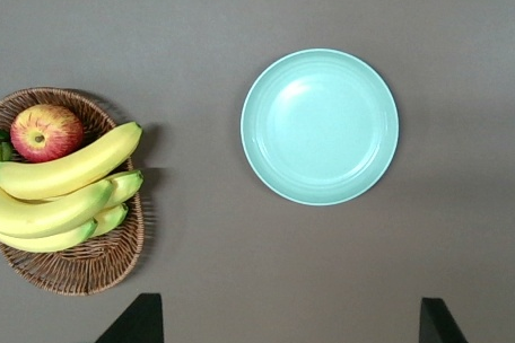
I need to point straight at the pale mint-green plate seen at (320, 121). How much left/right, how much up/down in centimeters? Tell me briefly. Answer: Translate 1.0 centimeters to the right and 7.3 centimeters up.
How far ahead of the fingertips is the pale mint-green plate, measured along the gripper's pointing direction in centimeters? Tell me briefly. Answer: Roughly 41.3 centimeters ahead of the tips.
